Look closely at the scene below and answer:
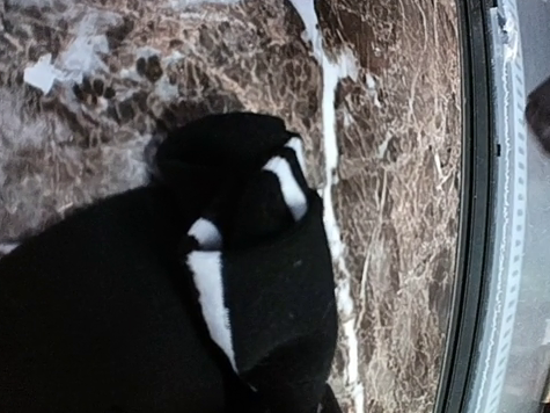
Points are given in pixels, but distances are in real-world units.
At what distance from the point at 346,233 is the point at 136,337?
7.1 cm

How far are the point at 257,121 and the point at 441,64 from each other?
122 millimetres

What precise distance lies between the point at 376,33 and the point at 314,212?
0.277 feet

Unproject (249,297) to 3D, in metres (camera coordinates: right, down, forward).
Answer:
(-0.005, 0.017, 0.072)

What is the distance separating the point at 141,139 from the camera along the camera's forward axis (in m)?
0.076

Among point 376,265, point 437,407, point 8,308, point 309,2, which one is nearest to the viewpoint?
point 8,308

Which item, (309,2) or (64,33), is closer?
(64,33)

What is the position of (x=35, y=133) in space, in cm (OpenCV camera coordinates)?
(-4.3, -1.2, 6.1)

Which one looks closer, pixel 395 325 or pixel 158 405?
pixel 158 405

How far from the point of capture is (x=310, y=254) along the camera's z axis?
0.254ft

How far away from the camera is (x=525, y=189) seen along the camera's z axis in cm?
25.5

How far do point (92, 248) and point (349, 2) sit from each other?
10.6 cm

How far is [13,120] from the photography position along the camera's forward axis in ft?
0.192

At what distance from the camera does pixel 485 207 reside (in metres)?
0.202

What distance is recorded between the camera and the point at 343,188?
0.385ft

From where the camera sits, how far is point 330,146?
11.3cm

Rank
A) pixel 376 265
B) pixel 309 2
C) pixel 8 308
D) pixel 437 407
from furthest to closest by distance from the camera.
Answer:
pixel 437 407
pixel 376 265
pixel 309 2
pixel 8 308

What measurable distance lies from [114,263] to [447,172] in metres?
0.147

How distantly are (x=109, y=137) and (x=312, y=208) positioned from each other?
42mm

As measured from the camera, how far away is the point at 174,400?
0.072 m

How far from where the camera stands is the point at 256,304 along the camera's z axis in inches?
2.88

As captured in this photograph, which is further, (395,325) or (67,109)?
(395,325)

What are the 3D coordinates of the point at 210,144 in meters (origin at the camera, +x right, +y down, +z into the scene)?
(-0.013, -0.012, 0.077)
